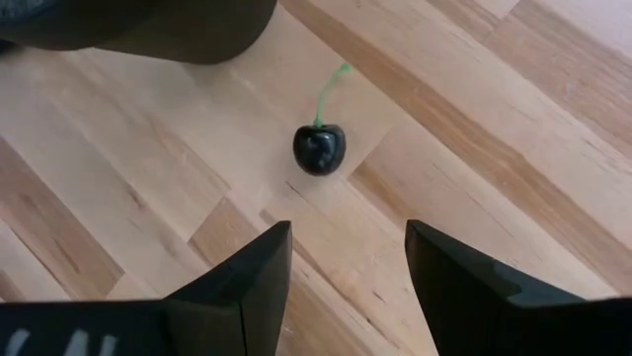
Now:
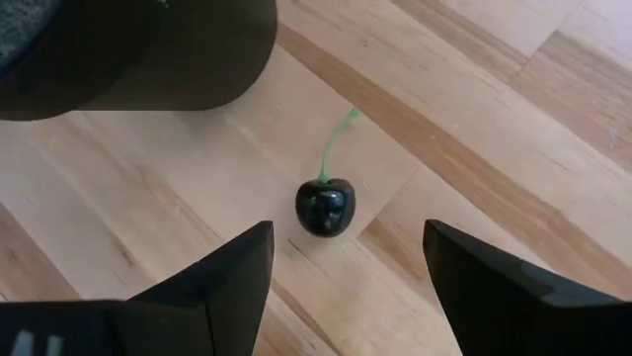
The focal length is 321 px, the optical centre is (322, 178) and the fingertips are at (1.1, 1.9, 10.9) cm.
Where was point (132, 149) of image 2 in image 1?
[142, 101]
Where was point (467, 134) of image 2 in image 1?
[445, 87]
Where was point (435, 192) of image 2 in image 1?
[416, 137]
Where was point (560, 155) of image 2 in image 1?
[523, 106]
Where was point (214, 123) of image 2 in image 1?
[219, 77]
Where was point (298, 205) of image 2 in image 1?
[295, 147]
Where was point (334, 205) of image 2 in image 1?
[327, 145]
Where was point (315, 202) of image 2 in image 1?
[310, 143]
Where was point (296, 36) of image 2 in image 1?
out of view
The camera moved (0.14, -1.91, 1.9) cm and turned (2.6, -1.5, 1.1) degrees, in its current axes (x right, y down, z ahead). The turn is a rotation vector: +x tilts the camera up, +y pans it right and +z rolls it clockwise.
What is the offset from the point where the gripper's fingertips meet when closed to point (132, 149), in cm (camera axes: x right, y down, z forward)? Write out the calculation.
Match in image 1: (142, 101)
Lens distortion: small
Corrected for the turn = (142, 101) rotated by (-2.6, 1.5, -1.1) degrees = (153, 121)
Parallax in y = 121 − 149 = -28 px
Pixels from centre = 121 − 178 = -57 px
Depth = (focal length × move down − pixels from centre × move ahead) / parallax = (321 × (-1.91) − (-57) × 1.9) / (-28) = (-613.11 − (-108.3)) / (-28) = -504.81 / (-28) = 18.0 cm
Right of the camera = (x − centre x) × depth / focal length = (132 − 322) × 18.0 / 321 = -10.7 cm
Down from the camera = (y − centre y) × depth / focal length = (149 − 178) × 18.0 / 321 = -1.6 cm
Offset = (right, down, depth) − fingertips = (-10.7, -1.6, 18.0) − (1.1, 1.9, 10.9) = (-11.8, -3.5, 7.1) cm
If I closed now, would that point be between the fingertips? no
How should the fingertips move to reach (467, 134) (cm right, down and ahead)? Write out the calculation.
Match in image 1: (445, 87)
Lens distortion: small
Corrected for the turn = (445, 87) rotated by (-2.6, 1.5, -1.1) degrees = (452, 99)
Parallax in y = 99 − 134 = -35 px
Pixels from centre = 99 − 178 = -79 px
Depth = (focal length × move down − pixels from centre × move ahead) / parallax = (321 × (-1.91) − (-79) × 1.9) / (-35) = (-613.11 − (-150.1)) / (-35) = -463.01 / (-35) = 13.2 cm
Right of the camera = (x − centre x) × depth / focal length = (467 − 322) × 13.2 / 321 = 6.0 cm
Down from the camera = (y − centre y) × depth / focal length = (134 − 178) × 13.2 / 321 = -1.8 cm
Offset = (right, down, depth) − fingertips = (6.0, -1.8, 13.2) − (1.1, 1.9, 10.9) = (4.9, -3.7, 2.3) cm
If I closed now, would that point be between the fingertips? no
